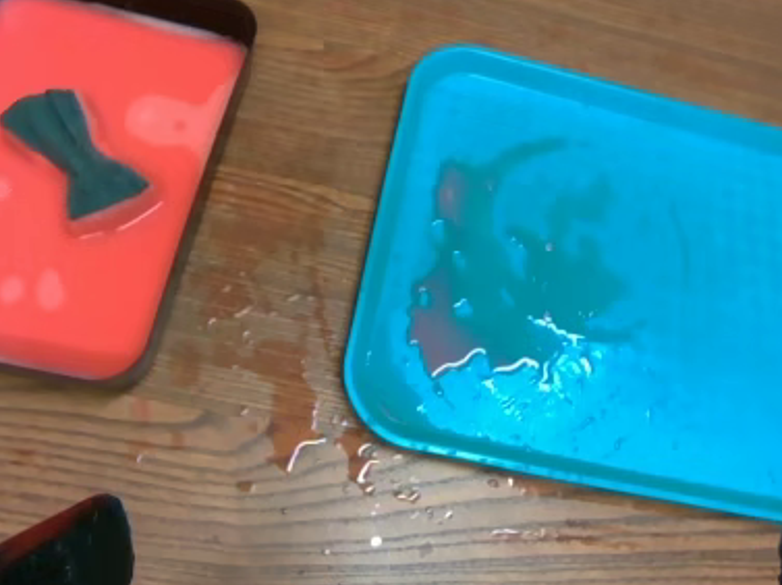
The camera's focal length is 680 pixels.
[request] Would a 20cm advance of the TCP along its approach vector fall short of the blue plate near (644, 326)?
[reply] Yes.
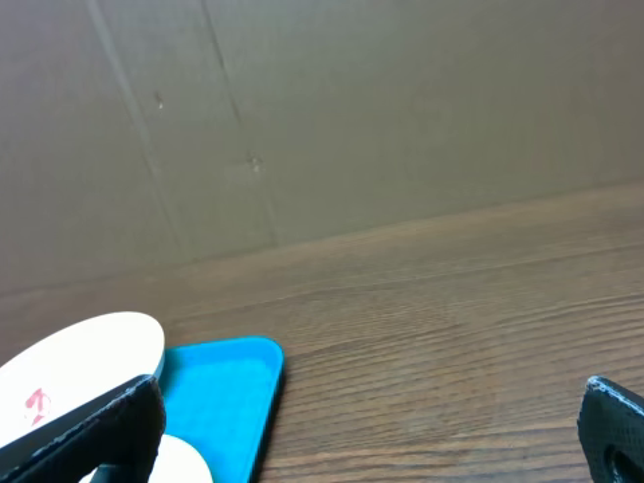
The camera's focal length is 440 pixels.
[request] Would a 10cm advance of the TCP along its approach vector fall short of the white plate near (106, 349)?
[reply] Yes.
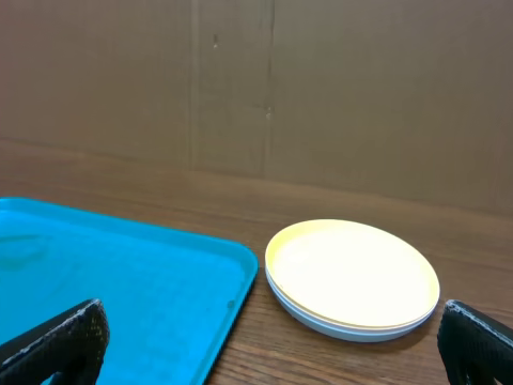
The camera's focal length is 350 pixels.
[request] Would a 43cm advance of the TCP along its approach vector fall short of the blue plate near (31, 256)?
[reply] No.
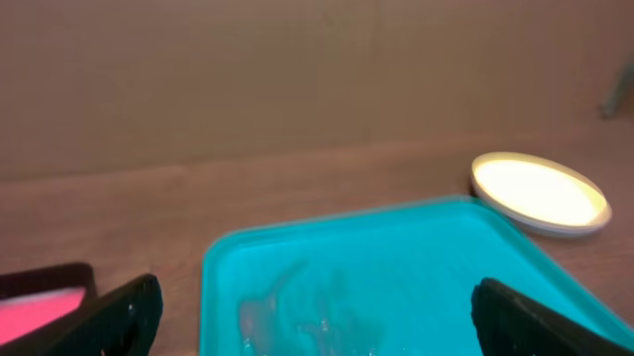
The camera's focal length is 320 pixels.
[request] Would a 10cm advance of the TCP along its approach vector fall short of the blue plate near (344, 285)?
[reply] Yes.
